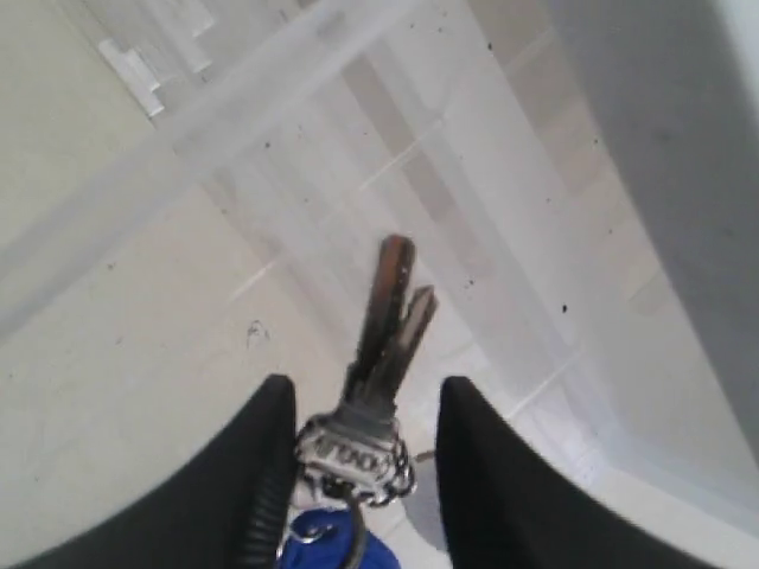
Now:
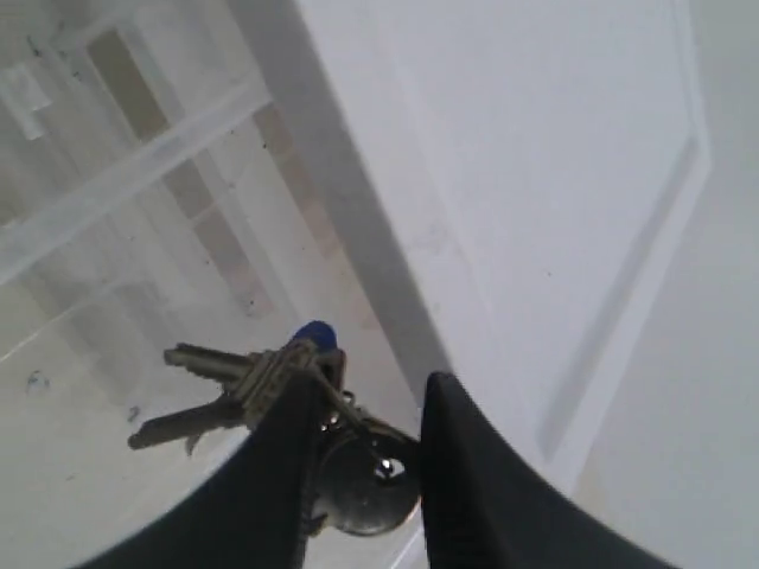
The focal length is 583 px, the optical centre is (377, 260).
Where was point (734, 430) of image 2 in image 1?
out of view
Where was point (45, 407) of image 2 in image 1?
[265, 358]
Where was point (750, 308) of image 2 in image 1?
out of view
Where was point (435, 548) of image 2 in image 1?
on the gripper
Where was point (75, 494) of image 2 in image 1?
hidden
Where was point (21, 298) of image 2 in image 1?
[235, 247]
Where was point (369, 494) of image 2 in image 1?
moved
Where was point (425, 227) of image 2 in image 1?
out of view
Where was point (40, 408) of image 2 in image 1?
[260, 360]
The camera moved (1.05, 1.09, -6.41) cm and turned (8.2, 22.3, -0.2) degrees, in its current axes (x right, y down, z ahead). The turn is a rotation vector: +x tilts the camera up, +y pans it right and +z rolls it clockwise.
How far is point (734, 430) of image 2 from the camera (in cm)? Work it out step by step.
In image 1: out of view, so can't triangulate
Depth ≈ 65.0 cm
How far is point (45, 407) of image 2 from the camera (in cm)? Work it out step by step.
In image 1: (265, 358)
Lens distortion: small
Corrected for the turn = (265, 358) rotated by (-8.2, -22.3, 0.2) degrees = (-16, 473)
Parallax in y = 473 − 407 = 66 px
Pixels from centre = 473 − 260 = 213 px
Depth = (focal length × move down − pixels from centre × move ahead) / parallax = (583 × 1.09 − 213 × (-6.41)) / 66 = (635.47 − (-1365.33)) / 66 = 2000.8 / 66 = 30.3 cm
